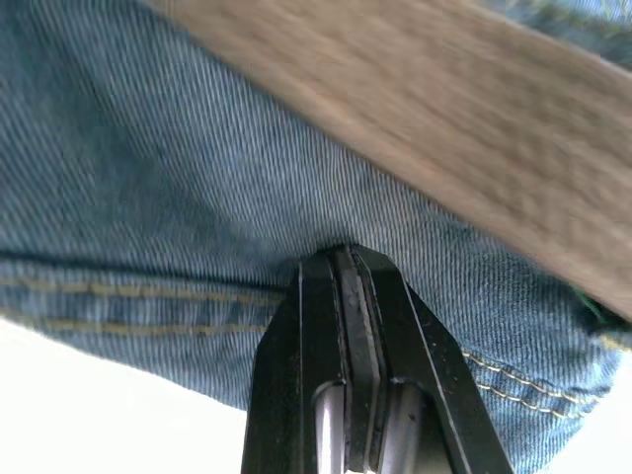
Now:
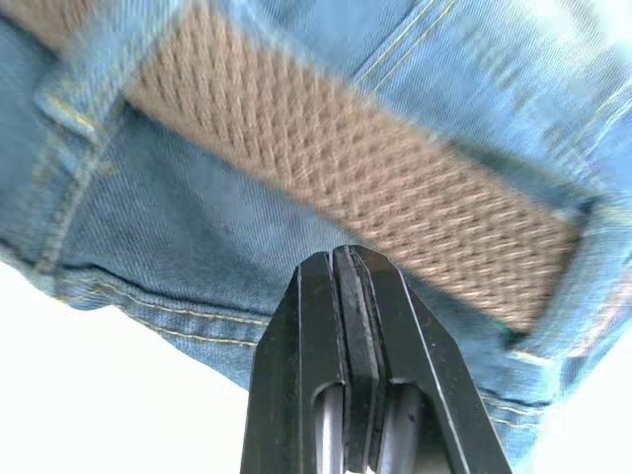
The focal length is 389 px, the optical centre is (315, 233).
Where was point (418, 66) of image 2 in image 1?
out of view
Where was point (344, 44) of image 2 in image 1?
out of view
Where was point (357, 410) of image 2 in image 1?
on the gripper
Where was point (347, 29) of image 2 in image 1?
out of view
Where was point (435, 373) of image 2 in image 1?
on the gripper
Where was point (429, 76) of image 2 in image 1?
out of view
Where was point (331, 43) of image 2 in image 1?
out of view
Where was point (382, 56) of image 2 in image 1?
out of view
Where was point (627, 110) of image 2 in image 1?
out of view
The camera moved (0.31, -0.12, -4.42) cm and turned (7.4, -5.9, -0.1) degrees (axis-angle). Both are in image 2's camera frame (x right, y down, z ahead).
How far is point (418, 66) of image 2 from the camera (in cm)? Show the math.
In image 1: out of view, so can't triangulate
Depth: about 12.6 cm
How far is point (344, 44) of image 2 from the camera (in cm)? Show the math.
In image 1: out of view, so can't triangulate
Depth: about 11.9 cm
